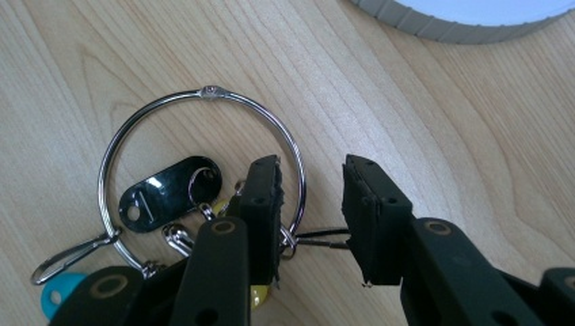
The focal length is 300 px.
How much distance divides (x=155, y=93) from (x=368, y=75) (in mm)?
97

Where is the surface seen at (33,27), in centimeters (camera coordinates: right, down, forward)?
(-11.4, -6.1, 13.2)

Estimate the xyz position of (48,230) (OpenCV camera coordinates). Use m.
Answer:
(-0.104, 0.029, 0.127)

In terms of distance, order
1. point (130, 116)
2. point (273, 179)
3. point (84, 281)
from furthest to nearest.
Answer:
point (130, 116) > point (273, 179) > point (84, 281)

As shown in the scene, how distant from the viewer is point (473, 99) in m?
0.136

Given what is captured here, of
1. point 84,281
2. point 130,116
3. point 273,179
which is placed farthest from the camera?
point 130,116

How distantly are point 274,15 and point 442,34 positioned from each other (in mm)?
77

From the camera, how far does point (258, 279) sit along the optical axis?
0.078 meters

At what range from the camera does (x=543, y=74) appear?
0.138 metres

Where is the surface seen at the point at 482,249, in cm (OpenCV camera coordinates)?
(9.0, 3.9, 13.4)

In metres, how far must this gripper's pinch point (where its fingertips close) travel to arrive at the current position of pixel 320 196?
0.022

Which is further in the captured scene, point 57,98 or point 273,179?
point 57,98

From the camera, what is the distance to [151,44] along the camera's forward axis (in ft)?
0.436

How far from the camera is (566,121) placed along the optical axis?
13.7cm

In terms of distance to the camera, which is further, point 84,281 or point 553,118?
point 553,118

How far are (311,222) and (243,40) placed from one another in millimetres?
88

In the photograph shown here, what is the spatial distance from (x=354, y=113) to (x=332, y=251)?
6.3cm

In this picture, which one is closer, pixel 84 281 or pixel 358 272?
pixel 84 281

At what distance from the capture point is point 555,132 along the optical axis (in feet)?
0.449

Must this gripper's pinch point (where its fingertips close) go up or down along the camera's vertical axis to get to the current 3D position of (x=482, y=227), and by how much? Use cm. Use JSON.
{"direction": "down", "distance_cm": 2.1}

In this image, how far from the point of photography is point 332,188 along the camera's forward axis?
13.3 cm

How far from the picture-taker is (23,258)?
12.6 cm

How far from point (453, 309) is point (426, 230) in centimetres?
2.2

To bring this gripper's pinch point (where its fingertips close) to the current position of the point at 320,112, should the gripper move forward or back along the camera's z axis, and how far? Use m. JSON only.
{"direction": "forward", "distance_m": 0.022}

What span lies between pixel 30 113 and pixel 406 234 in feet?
0.523

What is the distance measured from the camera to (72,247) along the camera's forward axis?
0.127 meters

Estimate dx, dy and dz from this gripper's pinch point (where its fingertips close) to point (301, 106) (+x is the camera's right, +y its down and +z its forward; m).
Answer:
(-0.002, -0.034, 0.022)
